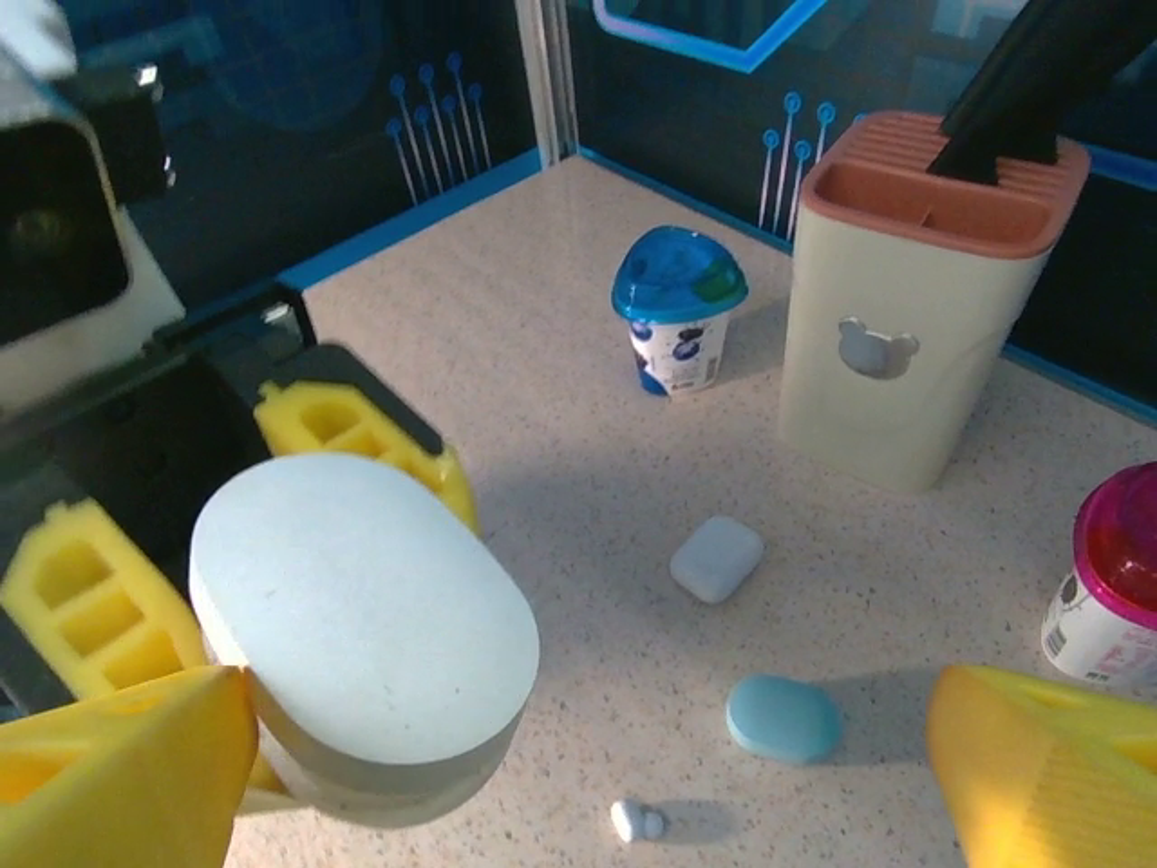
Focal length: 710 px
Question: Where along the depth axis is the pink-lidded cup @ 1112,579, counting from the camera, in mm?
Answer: Around 332 millimetres

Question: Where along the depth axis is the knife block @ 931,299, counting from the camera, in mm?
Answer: Around 375 millimetres

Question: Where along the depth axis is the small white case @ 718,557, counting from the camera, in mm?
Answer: Around 453 millimetres

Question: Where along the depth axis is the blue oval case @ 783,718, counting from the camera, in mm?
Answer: Around 375 millimetres

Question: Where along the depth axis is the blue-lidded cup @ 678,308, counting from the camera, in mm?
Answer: Around 502 millimetres

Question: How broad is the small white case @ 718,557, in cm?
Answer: Around 5.7 centimetres

